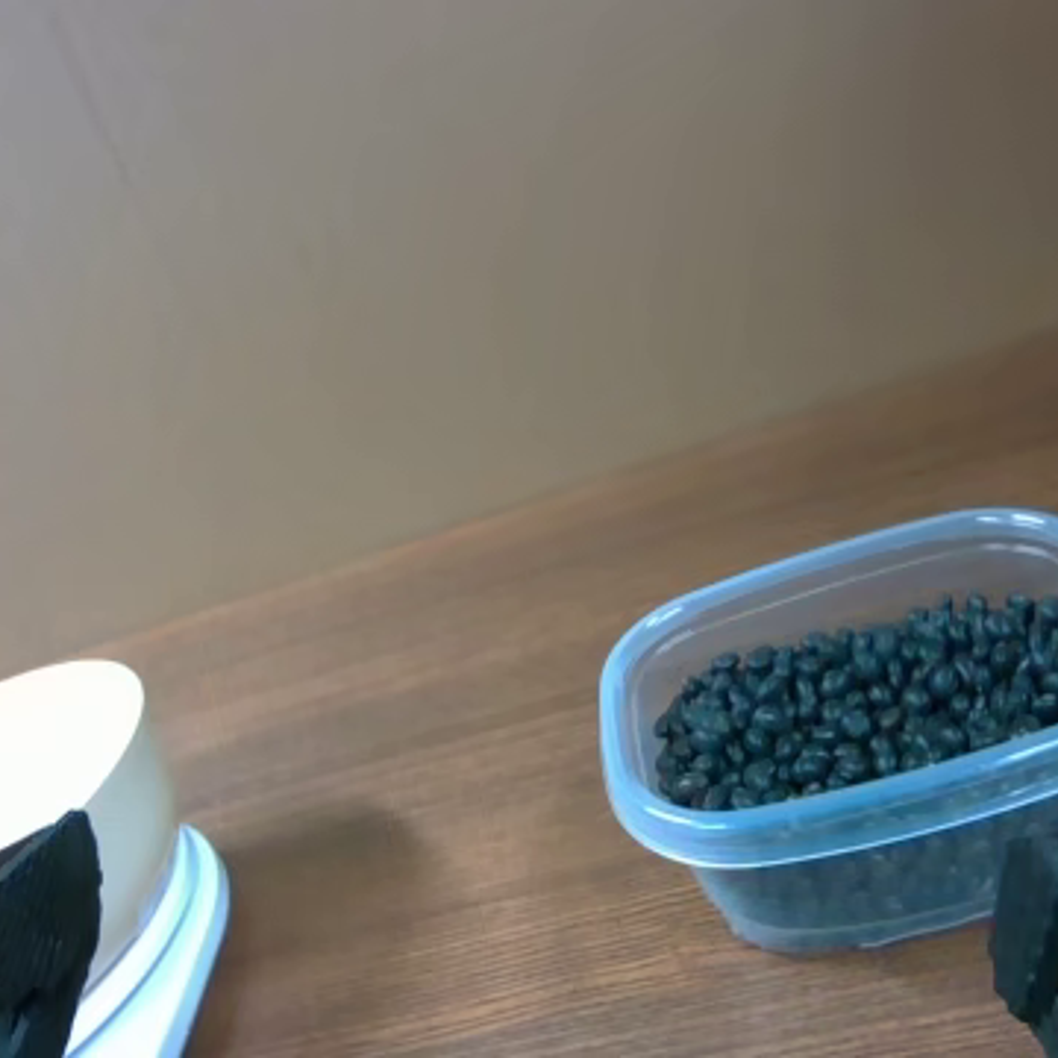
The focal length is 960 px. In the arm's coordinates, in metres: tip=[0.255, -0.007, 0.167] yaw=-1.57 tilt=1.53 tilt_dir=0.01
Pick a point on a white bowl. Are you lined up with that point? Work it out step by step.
White bowl: pixel (33, 750)
Going straight down, the gripper lands: below the image
Gap right in the image ≈ -0.276 m
Gap up in the image ≈ 0.244 m
Image right, in the arm's axes = (cos(yaw), sin(yaw)) = (cos(-1.57), sin(-1.57)) = (0.001, -1.000)
Image up, in the arm's axes = (-sin(yaw), cos(yaw)) = (1.000, 0.001)
Move = gap right × image right + gap up × image up = -0.276 × (0.001, -1.000) + 0.244 × (1.000, 0.001) = (0.244, 0.276) m
New position = tip + move = (0.255, -0.007) + (0.244, 0.276) = (0.499, 0.269) m
Length of the move = √(0.244² + 0.276²) = 0.368 m
Lined up (within 0.02 m)? 0.368 ≥ 0.02, so no
